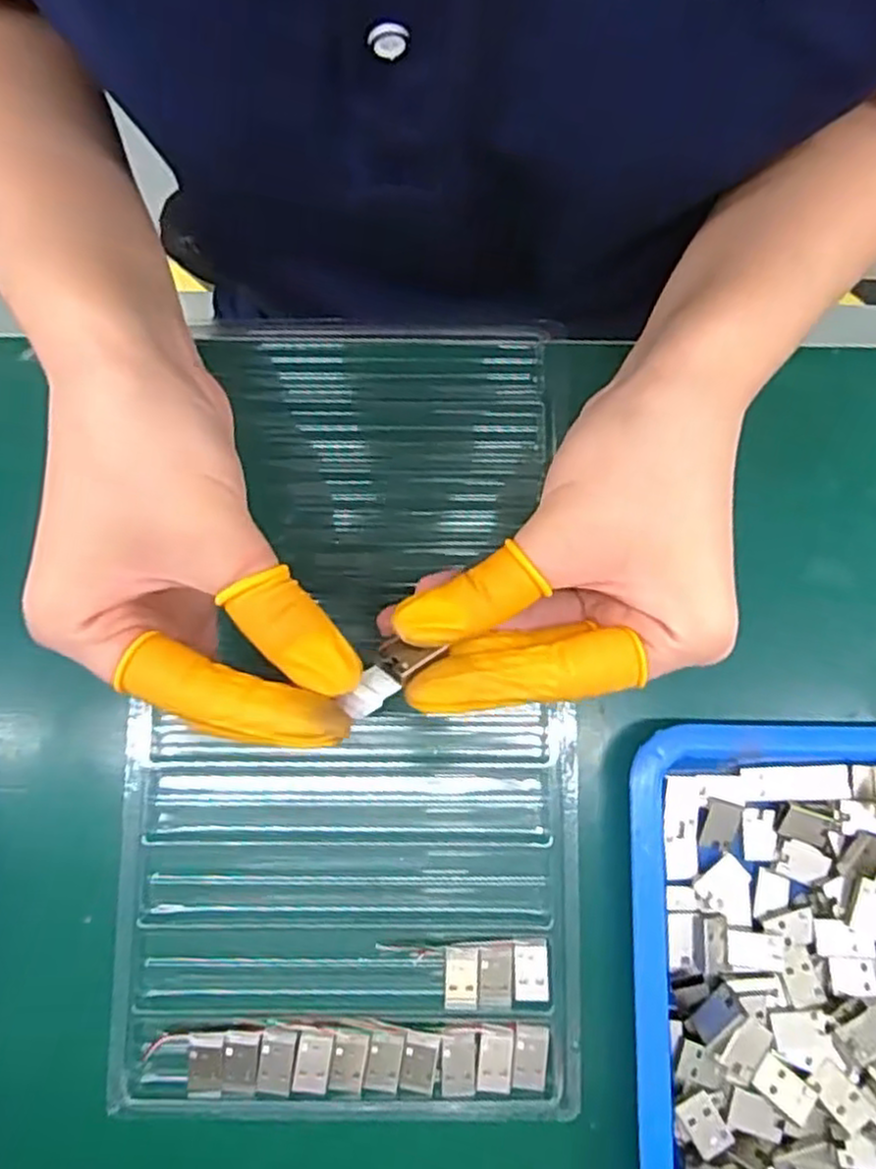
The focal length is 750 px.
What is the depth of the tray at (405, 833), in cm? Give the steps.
Endpoints: (355, 328), (344, 1116)
Real size: about 30.7 cm
Size in pixels = sqrt((355 - 344)^2 + (1116 - 328)^2) = 788 px
Distance = focal length * real size / size in pixels = 750 * 30.7 / 788 = 29.2 cm
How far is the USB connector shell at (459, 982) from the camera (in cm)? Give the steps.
Endpoints: (462, 946), (460, 1010)
Real size: about 2.3 cm
Size in pixels = sqrt((462 - 460)^2 + (1010 - 946)^2) = 64 px
Distance = focal length * real size / size in pixels = 750 * 2.3 / 64 = 27.0 cm
